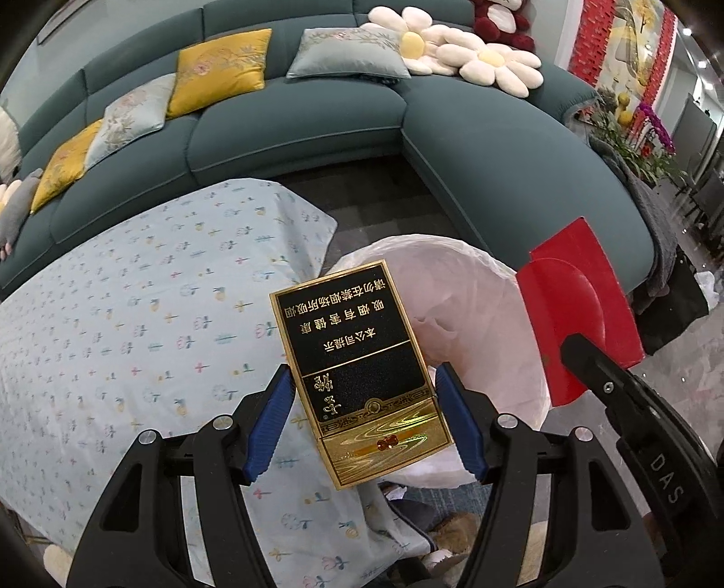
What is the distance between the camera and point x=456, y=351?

39.9 cm

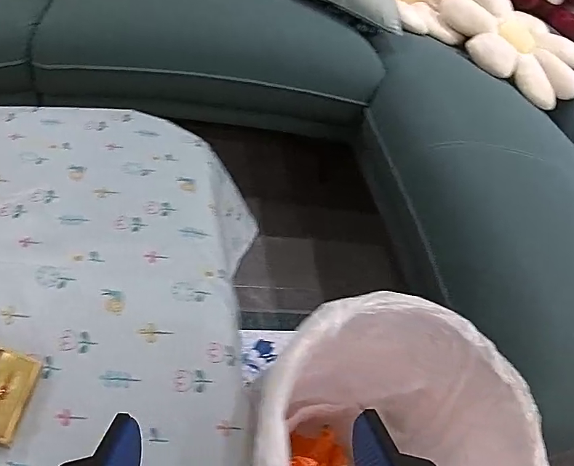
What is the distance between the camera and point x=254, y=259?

93.6 cm

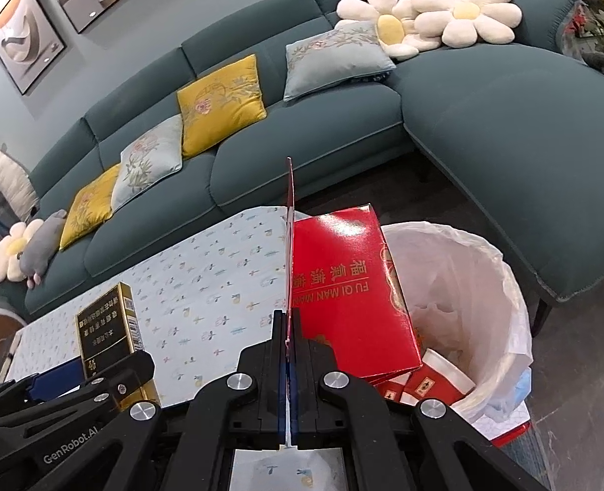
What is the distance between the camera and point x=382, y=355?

11.8 cm

